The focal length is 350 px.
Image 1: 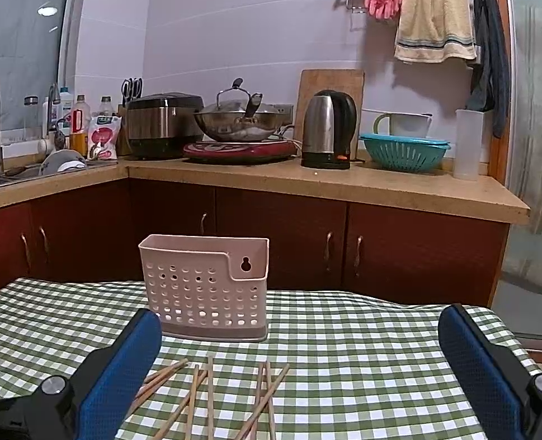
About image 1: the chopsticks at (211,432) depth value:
0.32 m
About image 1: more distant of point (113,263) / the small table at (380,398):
point (113,263)
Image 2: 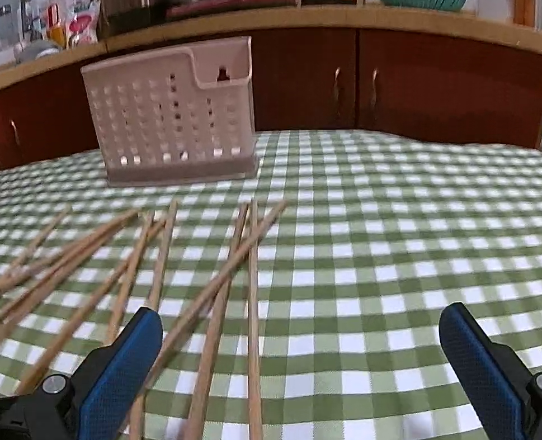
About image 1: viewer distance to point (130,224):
1.11 m
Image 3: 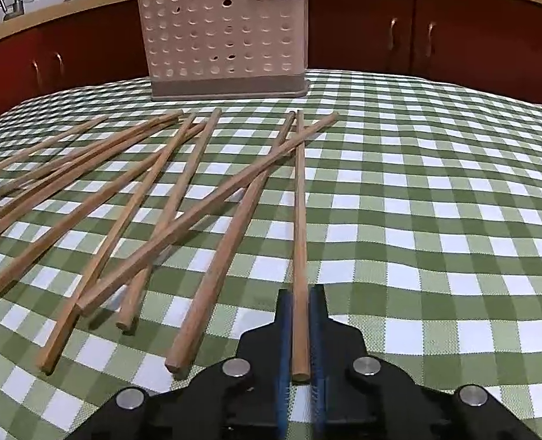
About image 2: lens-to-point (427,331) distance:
0.18 m
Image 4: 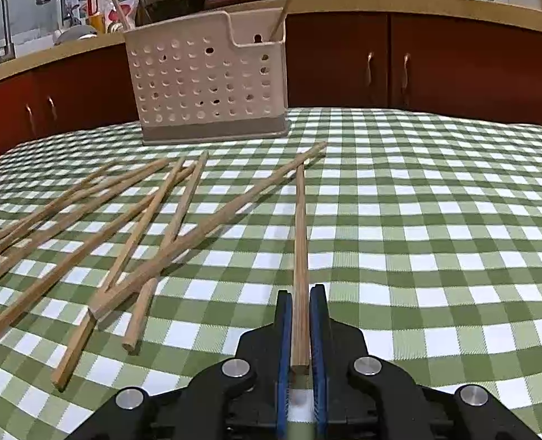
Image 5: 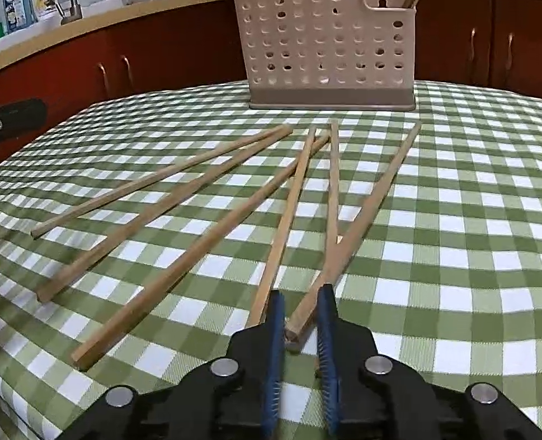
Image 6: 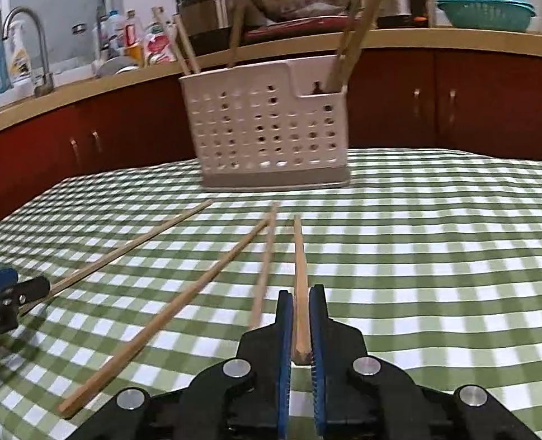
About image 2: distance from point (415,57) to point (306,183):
0.38 m
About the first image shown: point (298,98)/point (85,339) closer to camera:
point (85,339)
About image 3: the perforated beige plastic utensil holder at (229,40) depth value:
0.31 m
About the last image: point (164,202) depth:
0.42 m
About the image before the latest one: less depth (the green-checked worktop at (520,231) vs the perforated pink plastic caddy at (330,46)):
the green-checked worktop
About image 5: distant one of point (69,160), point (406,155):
point (69,160)
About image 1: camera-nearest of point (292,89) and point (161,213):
point (161,213)
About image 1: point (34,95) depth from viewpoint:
1.18 m
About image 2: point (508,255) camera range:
0.23 m
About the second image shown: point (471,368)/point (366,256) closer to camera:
point (471,368)
